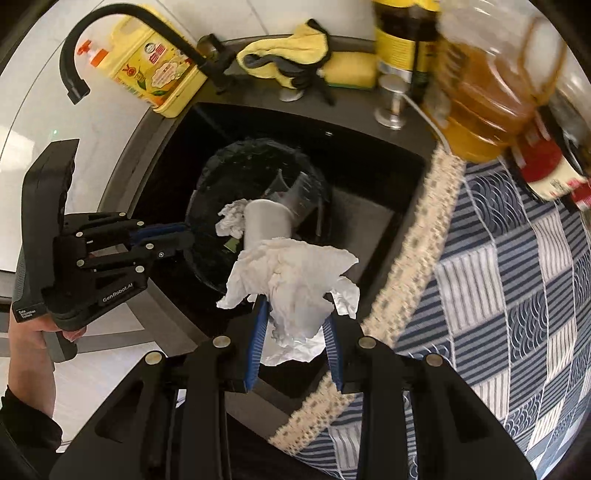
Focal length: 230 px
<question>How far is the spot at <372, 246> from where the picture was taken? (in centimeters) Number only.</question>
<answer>37.8</answer>
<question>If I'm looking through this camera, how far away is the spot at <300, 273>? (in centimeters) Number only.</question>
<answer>11.6</answer>
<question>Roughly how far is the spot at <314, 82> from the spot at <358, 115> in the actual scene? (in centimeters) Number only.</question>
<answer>7.6</answer>
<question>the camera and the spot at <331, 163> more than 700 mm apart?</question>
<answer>no</answer>
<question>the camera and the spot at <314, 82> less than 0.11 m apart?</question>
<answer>no</answer>
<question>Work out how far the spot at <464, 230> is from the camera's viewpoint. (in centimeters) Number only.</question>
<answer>17.7</answer>
